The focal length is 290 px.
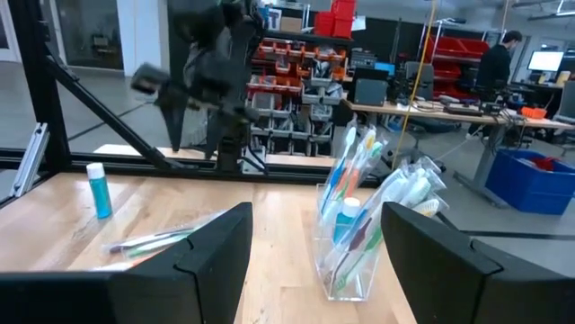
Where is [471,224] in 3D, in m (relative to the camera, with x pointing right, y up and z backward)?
(1.397, -0.467, -2.203)

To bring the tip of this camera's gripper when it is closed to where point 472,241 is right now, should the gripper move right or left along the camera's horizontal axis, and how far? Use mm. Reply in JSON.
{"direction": "right", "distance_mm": 36}

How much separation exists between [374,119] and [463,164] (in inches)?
62.77

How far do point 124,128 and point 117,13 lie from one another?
211.58 inches

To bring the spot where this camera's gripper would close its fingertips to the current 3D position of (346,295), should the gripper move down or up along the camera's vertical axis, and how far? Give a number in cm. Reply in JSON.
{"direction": "down", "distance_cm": 15.2}

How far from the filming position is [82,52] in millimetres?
4886

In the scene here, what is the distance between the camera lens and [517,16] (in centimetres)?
449.2

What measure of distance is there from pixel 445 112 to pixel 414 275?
2568mm

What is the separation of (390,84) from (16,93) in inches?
191.94

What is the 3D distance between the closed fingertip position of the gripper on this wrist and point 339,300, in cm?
31.1

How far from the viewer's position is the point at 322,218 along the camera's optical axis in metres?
0.478

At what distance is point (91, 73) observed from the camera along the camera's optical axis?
5099 mm

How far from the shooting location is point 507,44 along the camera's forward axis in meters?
3.566

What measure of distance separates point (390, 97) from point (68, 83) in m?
2.275

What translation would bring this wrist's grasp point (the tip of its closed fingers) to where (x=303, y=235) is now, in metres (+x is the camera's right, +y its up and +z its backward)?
(0.014, -0.104, -0.386)

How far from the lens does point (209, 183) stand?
2.088ft

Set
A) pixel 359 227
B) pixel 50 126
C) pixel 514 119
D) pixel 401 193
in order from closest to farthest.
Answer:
1. pixel 401 193
2. pixel 359 227
3. pixel 50 126
4. pixel 514 119

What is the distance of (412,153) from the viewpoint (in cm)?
319.3

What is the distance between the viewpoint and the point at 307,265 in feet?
1.398

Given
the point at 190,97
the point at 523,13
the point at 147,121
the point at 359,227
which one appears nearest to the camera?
the point at 359,227

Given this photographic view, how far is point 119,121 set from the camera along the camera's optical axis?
0.595 metres

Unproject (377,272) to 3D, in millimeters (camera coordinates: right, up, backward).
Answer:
(132, -161, -427)

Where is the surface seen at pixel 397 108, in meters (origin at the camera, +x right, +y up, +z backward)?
(0.823, 0.415, -2.188)

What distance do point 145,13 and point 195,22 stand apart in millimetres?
5359

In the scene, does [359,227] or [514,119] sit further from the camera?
[514,119]

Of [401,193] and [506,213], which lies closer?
[401,193]

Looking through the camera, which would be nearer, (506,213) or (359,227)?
(359,227)
